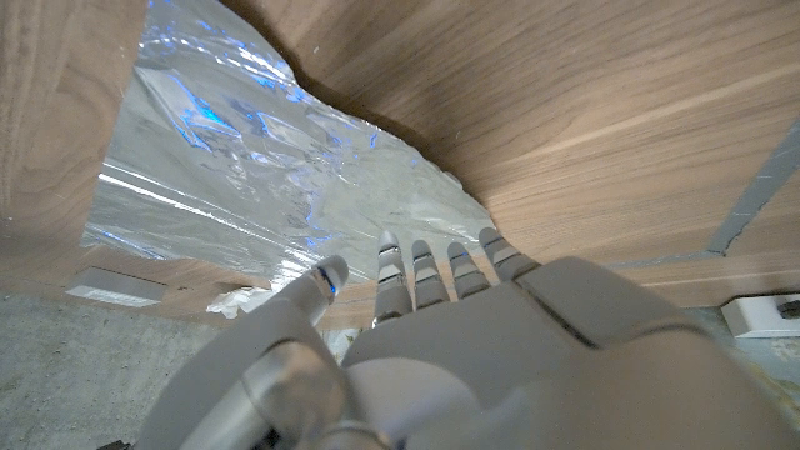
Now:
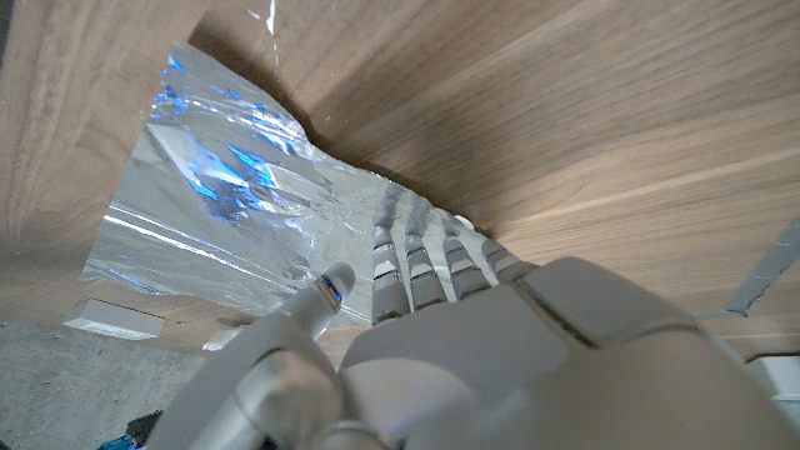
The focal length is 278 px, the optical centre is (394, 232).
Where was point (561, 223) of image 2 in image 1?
[552, 162]
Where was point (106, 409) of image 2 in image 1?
[118, 375]
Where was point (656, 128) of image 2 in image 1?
[646, 50]
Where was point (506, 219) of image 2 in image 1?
[498, 160]
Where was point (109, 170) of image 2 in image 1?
[95, 119]
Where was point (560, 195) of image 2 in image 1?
[550, 131]
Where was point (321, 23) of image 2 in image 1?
out of view
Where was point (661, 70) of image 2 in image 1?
out of view
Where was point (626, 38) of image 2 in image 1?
out of view
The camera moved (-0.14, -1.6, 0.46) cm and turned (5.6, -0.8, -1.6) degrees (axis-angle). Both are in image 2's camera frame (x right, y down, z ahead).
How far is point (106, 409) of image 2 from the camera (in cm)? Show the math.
Same point in image 1: (118, 375)
Lens distortion: small, but non-square pixels can throw off triangulation
Depth ~ 79.1 cm
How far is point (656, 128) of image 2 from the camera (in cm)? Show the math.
Same point in image 1: (646, 50)
Lens distortion: small, but non-square pixels can throw off triangulation
Depth ~ 12.2 cm
